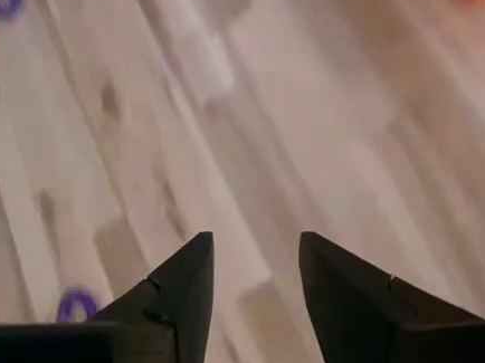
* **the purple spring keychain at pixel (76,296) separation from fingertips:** 26.6 centimetres
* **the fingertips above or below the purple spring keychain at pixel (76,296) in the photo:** above
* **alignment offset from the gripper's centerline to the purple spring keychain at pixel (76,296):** left by 14.4 centimetres / down by 14.8 centimetres
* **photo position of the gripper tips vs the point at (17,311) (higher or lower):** higher
